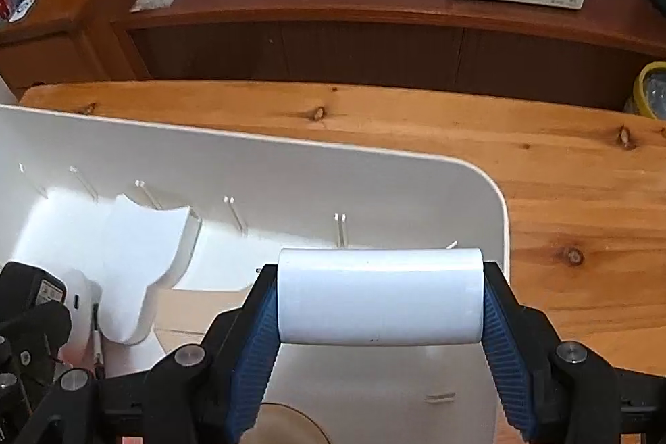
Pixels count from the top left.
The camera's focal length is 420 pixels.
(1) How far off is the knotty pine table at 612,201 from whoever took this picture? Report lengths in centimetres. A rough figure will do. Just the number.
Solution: 25
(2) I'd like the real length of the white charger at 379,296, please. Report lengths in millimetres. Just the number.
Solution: 50
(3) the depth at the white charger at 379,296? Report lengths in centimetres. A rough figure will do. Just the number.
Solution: 10
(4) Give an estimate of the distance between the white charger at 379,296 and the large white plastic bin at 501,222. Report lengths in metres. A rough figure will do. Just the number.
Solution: 0.07
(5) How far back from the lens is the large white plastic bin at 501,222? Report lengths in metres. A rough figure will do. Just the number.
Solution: 0.14
